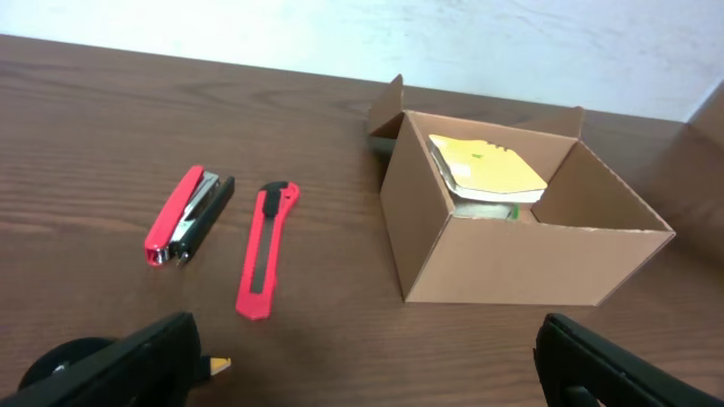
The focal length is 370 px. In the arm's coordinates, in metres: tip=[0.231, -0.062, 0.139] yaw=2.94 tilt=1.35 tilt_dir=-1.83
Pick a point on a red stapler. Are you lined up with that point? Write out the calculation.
Red stapler: at (188, 215)
Going straight down, the gripper lands: below the picture
Error right in the picture ≈ -0.111 m
Error up in the picture ≈ 0.161 m
Picture right, in the arm's axes = (cos(yaw), sin(yaw)) = (cos(2.94), sin(2.94)) = (-0.980, 0.200)
Picture up, in the arm's axes = (-sin(yaw), cos(yaw)) = (-0.200, -0.980)
Move = error right × picture right + error up × picture up = -0.111 × (-0.980, 0.200) + 0.161 × (-0.200, -0.980) = (0.077, -0.180) m
Target = tip + move = (0.231, -0.062) + (0.077, -0.180) = (0.308, -0.242) m
Distance to move = √(0.077² + (-0.180)²) = 0.196 m
Lined up (within 0.02 m)? 0.196 ≥ 0.02, so no
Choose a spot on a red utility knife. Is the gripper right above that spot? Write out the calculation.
Red utility knife: at (264, 249)
Going straight down, the gripper lands: below the picture
Error right in the picture ≈ -0.050 m
Error up in the picture ≈ 0.154 m
Picture right, in the arm's axes = (cos(yaw), sin(yaw)) = (cos(2.94), sin(2.94)) = (-0.980, 0.200)
Picture up, in the arm's axes = (-sin(yaw), cos(yaw)) = (-0.200, -0.980)
Move = error right × picture right + error up × picture up = -0.050 × (-0.980, 0.200) + 0.154 × (-0.200, -0.980) = (0.018, -0.161) m
Target = tip + move = (0.231, -0.062) + (0.018, -0.161) = (0.249, -0.223) m
Distance to move = √(0.018² + (-0.161)²) = 0.162 m
Lined up (within 0.02 m)? 0.162 ≥ 0.02, so no
